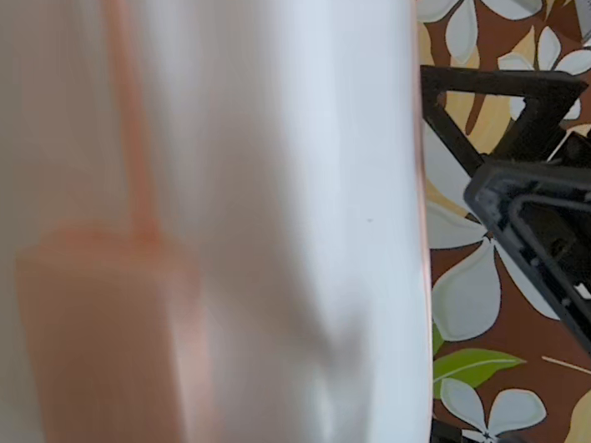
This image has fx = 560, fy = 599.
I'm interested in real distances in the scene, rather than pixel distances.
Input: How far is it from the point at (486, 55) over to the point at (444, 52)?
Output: 4.6 cm
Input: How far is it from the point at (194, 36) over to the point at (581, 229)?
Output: 16.8 cm
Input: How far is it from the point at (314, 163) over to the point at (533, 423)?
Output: 74.1 cm
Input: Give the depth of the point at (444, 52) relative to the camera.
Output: 68.8 cm
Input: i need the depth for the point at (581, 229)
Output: 20.0 cm
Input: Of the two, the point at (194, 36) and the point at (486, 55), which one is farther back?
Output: The point at (486, 55)
